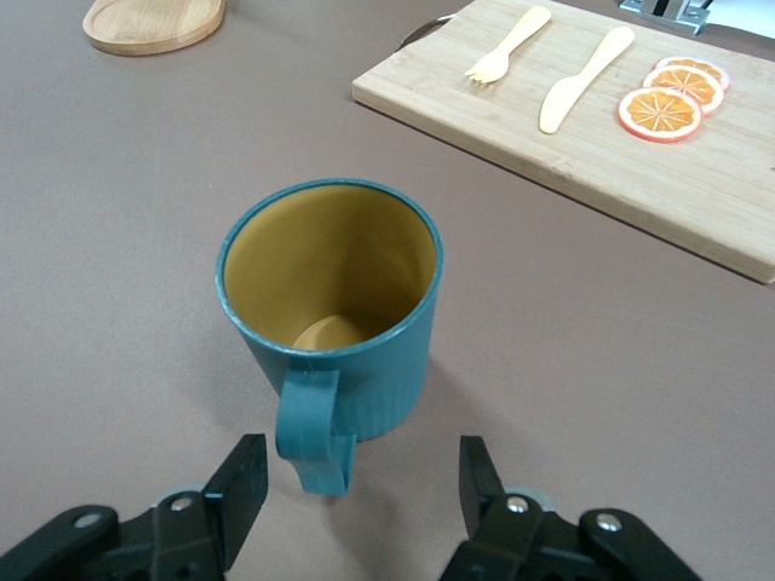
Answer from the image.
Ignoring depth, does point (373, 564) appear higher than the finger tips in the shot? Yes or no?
No.
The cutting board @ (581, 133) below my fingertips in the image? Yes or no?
No.
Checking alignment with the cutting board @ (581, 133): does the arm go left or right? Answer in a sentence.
The cutting board @ (581, 133) lies to the gripper's right.
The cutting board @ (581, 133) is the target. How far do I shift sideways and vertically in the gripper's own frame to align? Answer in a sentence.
The in-plane displacement from the gripper axis to the cutting board @ (581, 133) amounts to 0.149m to the right and 0.165m up.
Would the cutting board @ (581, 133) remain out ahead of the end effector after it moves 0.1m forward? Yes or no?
yes
